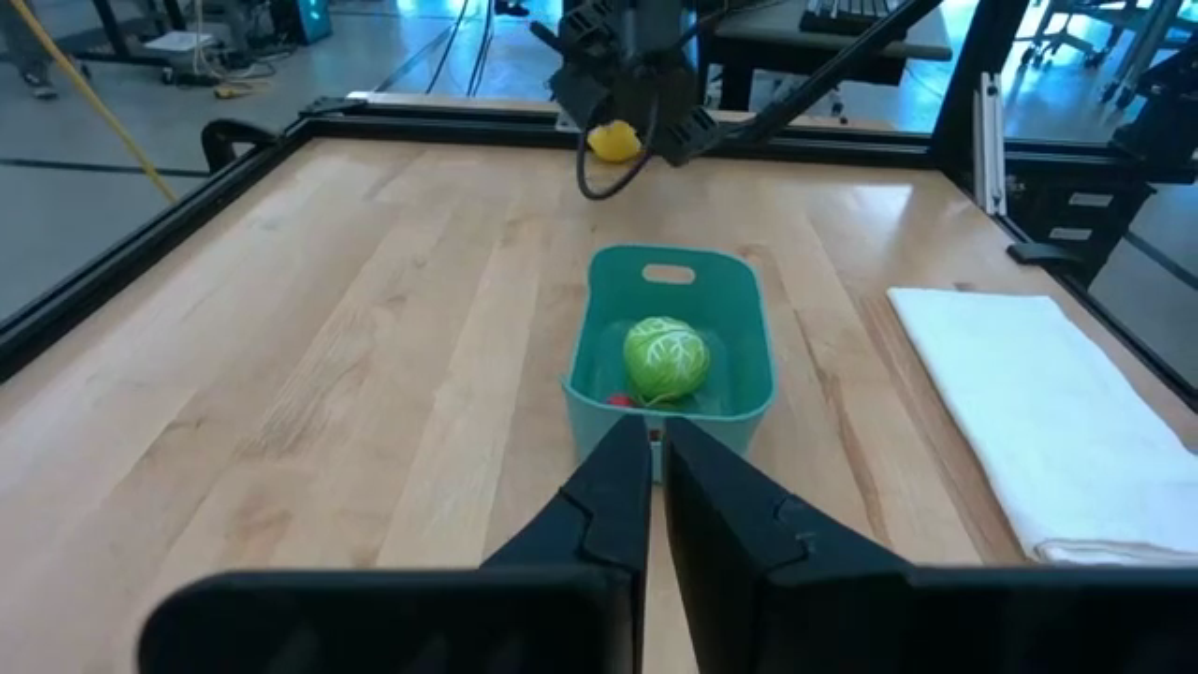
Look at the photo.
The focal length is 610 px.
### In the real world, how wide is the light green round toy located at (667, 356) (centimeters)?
5 cm

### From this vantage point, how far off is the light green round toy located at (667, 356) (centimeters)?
33 cm

